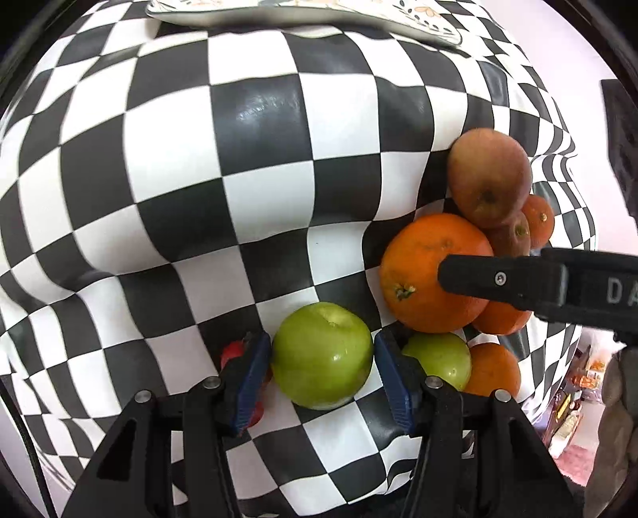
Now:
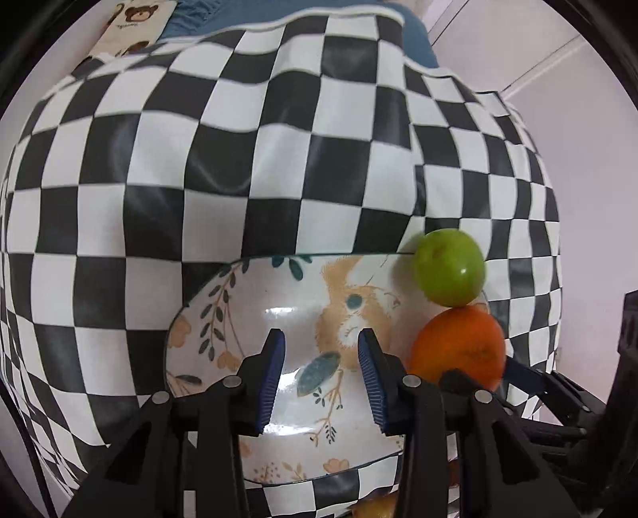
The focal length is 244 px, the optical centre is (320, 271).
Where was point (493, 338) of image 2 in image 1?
moved
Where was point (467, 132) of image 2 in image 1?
out of view
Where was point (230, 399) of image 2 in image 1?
on the gripper
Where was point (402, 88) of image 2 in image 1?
out of view
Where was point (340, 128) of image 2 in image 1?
out of view
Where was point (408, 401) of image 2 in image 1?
on the gripper
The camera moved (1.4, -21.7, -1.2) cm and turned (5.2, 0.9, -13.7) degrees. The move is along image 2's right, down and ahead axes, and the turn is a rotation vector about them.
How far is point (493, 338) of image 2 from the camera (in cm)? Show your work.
Match in image 1: it moved, so can't triangulate
Depth by eye ≈ 13.1 cm
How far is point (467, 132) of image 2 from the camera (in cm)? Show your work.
Match in image 1: out of view, so can't triangulate
Depth by eye ≈ 17.9 cm
